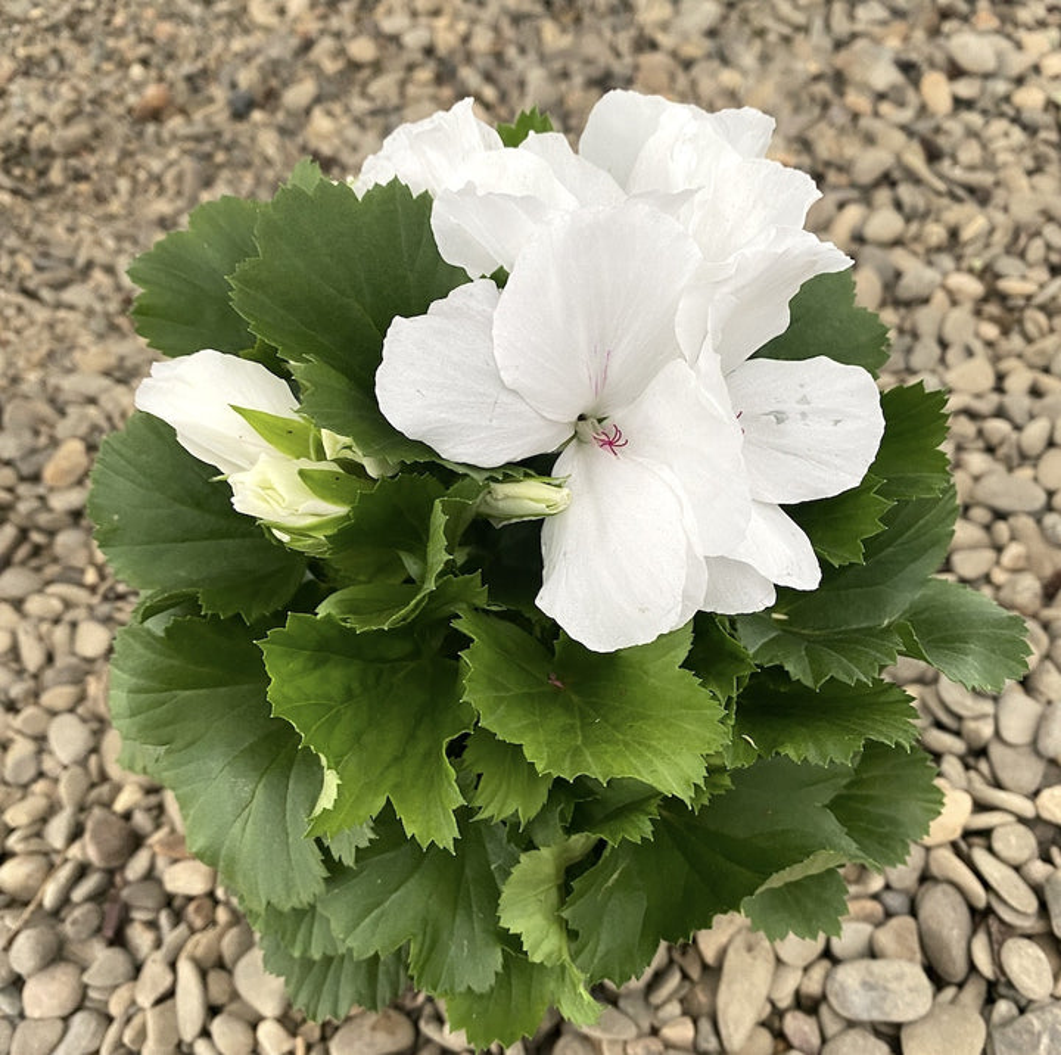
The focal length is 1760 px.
Which is nearer in depth, the small stone @ column 743, row 987 or the geranium plant @ column 532, row 563? the geranium plant
How much more depth does the gray pebble @ column 879, row 990 have than the white flower @ column 588, row 405? 0.132 m
Work out how far the white flower @ column 588, row 405 is from the gray pebble @ column 879, row 990. 0.207 m
I'd like to know which is nearer the camera: the flower cluster @ column 632, row 352 or the surface at column 820, row 903. the flower cluster @ column 632, row 352
How much distance separates the camera from the green leaf @ column 223, row 755? 0.360 m
Please tell me the depth of the surface at column 252, row 836 as seen from the camera. 0.360 m
Estimate the distance between the camera and the surface at column 217, row 815. 0.360 m
How much distance lies between the geranium plant @ column 532, row 563 and the flower cluster @ column 632, row 352, point to point? 0.062 m
